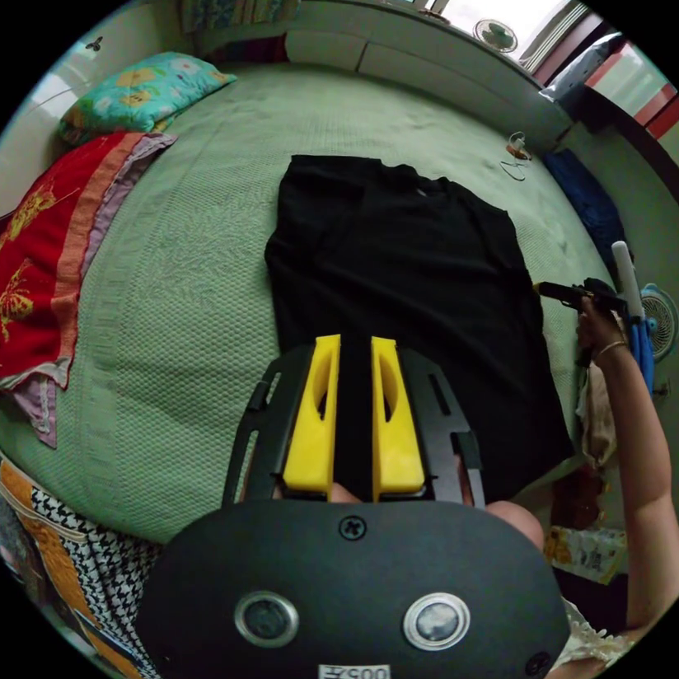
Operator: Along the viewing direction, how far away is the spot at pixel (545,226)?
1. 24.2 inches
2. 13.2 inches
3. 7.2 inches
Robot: 1
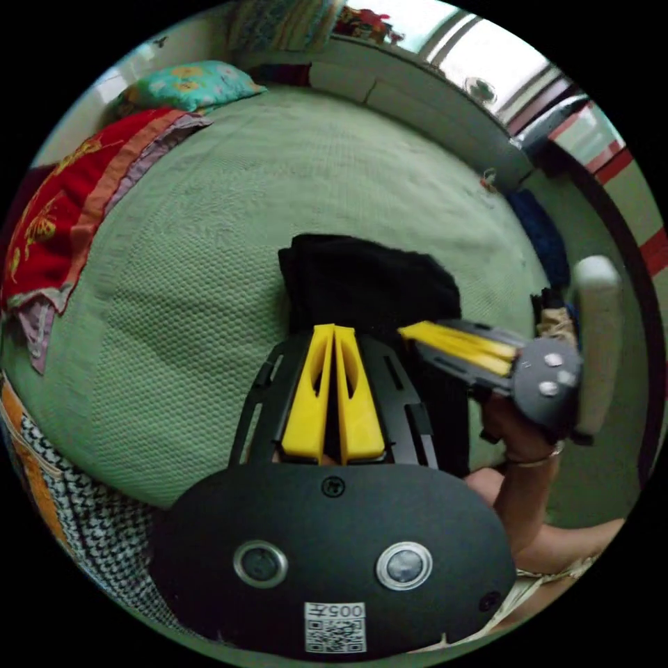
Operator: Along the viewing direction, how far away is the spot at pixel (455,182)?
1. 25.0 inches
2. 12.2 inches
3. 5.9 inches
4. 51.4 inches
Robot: 1
